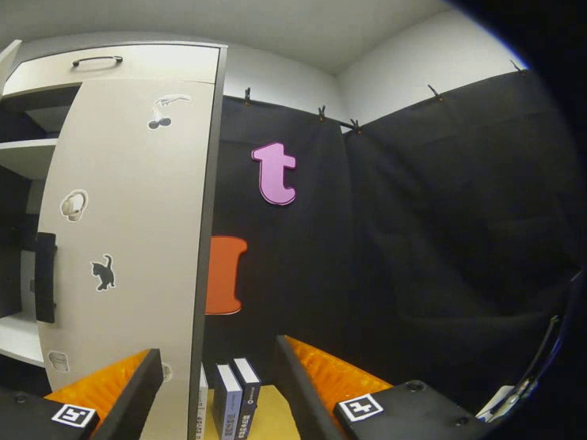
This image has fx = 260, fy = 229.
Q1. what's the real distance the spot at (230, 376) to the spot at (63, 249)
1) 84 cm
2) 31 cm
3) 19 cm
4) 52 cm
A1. 4

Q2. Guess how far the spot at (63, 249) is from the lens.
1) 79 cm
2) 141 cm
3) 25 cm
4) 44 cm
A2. 3

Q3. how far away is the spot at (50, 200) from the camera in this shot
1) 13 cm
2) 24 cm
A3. 2

